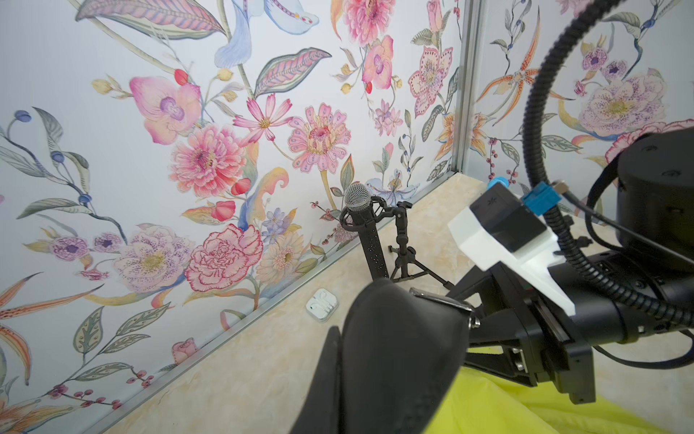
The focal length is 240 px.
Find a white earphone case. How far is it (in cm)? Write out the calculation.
Position in the image: (322, 305)
Edges: (311, 296), (332, 313)
Size in pixels = sqrt((332 - 311)**2 + (313 - 296)**2) = 27 px
Physical size ~ 6.0 cm
Distance = focal length * physical size / size in pixels = 240 * 6.0 / 27 = 53.3 cm
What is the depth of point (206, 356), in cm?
51.4
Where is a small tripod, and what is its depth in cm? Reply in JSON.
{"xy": [402, 230], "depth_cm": 44.1}
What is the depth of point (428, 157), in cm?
76.3
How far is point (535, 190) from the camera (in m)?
0.140
